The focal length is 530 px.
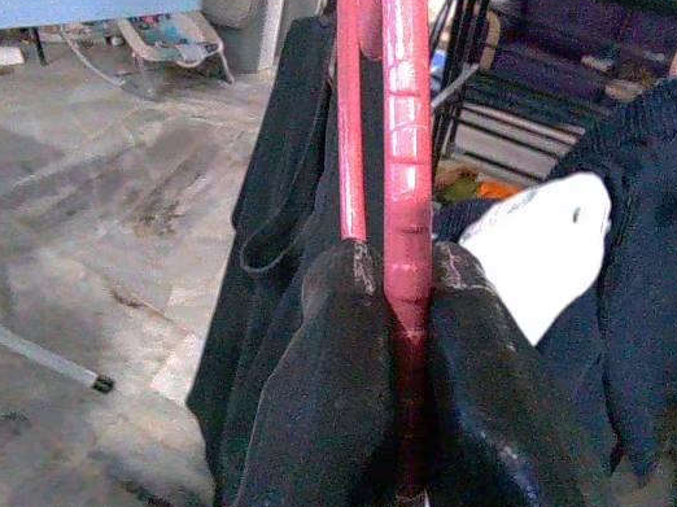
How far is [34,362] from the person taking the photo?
0.968 m

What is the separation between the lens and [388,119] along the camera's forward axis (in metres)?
0.072

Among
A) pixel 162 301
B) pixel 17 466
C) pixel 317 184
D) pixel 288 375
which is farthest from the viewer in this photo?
pixel 162 301

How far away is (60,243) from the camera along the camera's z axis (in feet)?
4.009

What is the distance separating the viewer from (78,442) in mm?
875

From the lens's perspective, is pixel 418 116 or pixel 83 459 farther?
pixel 83 459

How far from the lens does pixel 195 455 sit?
894 mm

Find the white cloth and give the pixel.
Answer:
[538, 248]

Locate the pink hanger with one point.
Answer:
(402, 117)

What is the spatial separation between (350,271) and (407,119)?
0.024 meters

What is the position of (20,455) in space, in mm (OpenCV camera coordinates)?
(-497, 315, 845)

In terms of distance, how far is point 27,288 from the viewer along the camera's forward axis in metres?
1.100

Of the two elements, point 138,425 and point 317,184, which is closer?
point 317,184

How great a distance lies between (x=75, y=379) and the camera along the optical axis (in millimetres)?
956

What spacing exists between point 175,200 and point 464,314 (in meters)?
1.454

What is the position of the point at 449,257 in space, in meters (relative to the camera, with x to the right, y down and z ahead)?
(0.017, 0.001, 0.082)

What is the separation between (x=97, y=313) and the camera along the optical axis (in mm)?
1083

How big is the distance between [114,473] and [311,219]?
67.2 centimetres
